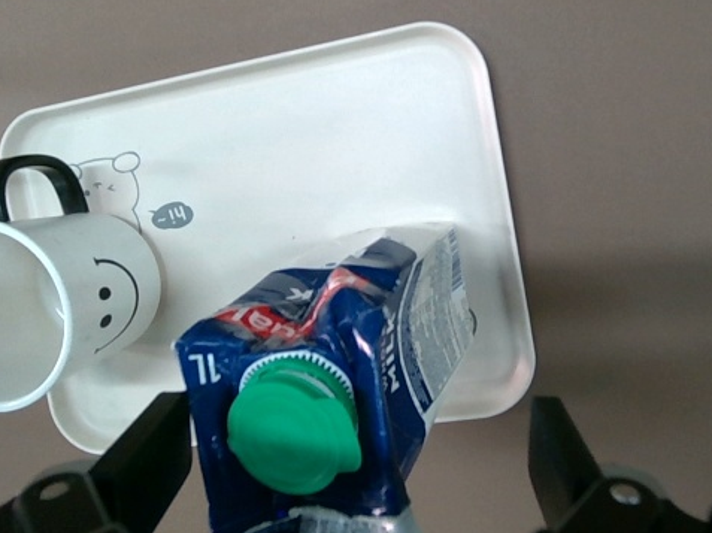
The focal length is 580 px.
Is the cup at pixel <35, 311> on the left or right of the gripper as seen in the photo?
left

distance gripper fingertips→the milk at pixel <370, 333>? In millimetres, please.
~30 millimetres

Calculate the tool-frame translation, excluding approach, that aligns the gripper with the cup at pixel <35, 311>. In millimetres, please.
left: 213 millimetres, then down: 29 millimetres

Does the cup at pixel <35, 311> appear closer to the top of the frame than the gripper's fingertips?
yes

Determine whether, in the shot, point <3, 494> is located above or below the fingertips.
below

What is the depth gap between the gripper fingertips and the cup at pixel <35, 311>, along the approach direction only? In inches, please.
~7.3 inches

